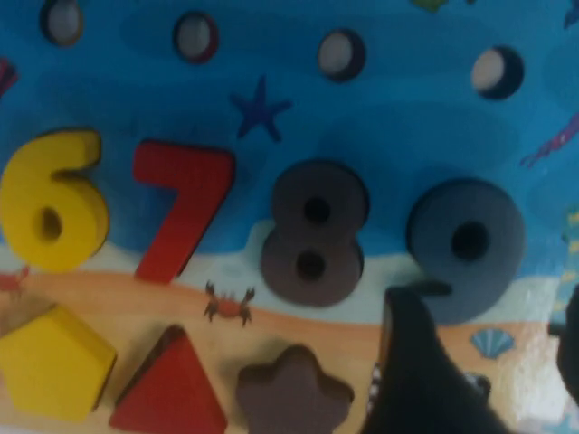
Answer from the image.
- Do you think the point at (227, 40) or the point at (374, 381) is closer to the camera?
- The point at (227, 40).
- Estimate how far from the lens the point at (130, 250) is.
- 162 millimetres.
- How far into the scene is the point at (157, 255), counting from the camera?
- 155 millimetres.
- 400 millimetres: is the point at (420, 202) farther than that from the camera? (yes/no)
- No.
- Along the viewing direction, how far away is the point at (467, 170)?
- 144 millimetres.
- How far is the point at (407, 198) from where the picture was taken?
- 148 millimetres.
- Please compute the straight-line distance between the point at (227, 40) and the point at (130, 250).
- 66 millimetres.
